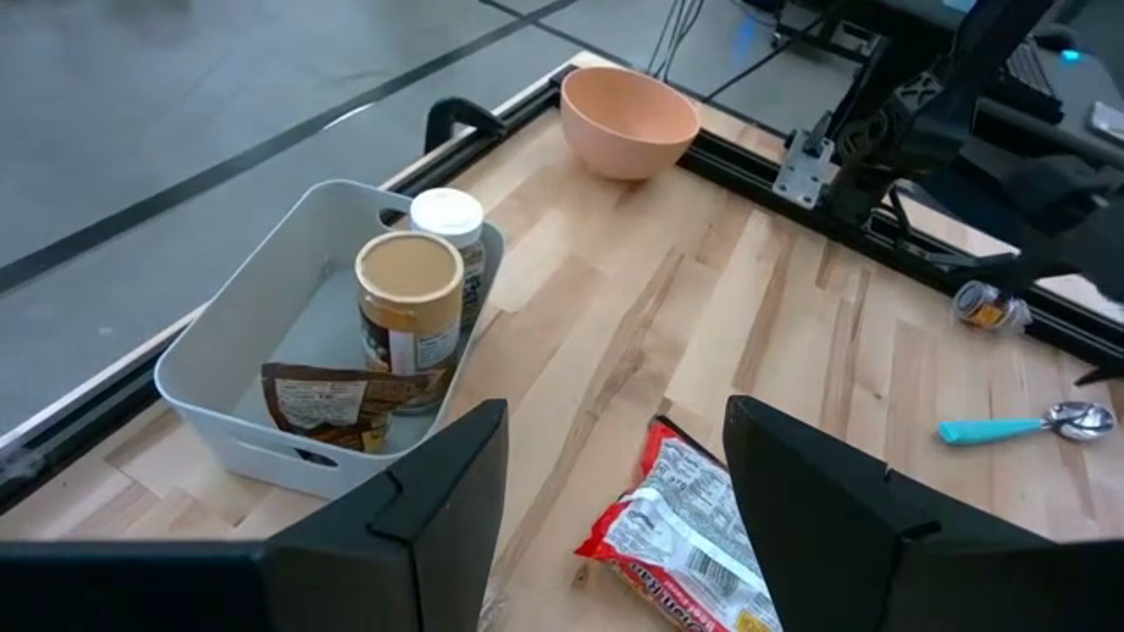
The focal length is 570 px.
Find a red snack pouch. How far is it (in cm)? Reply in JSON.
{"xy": [670, 538], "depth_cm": 32.7}
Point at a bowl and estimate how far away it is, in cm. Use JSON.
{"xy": [619, 151], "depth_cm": 55.8}
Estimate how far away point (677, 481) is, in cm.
35.1
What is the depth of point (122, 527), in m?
0.299
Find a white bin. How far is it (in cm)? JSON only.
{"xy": [278, 316], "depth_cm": 37.6}
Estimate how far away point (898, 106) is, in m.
0.523
